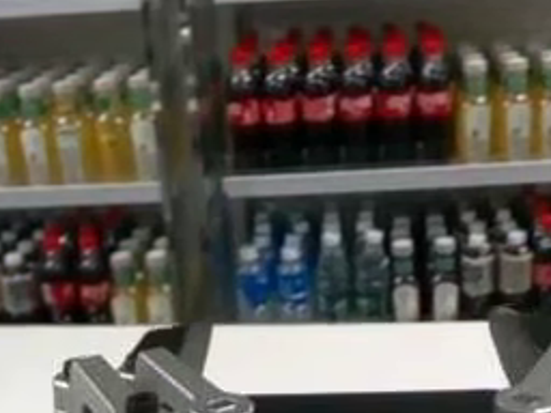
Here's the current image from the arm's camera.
In this picture, how far from the camera is point column 255, row 54? [m] Reply in plain English. Approximately 1.32 m.
Is point column 270, row 388 nearer the camera than point column 478, row 276 is? Answer yes or no. Yes.
What is the depth value of point column 446, row 272? [m] Reply in plain English. The depth is 1.35 m.
What's the spatial distance between point column 478, row 276 and point column 184, row 87? [m] Reply in plain English. Looks like 0.64 m.
How far is point column 270, row 388 from point column 255, row 54? [m] Reply in plain English. They're about 0.88 m apart.
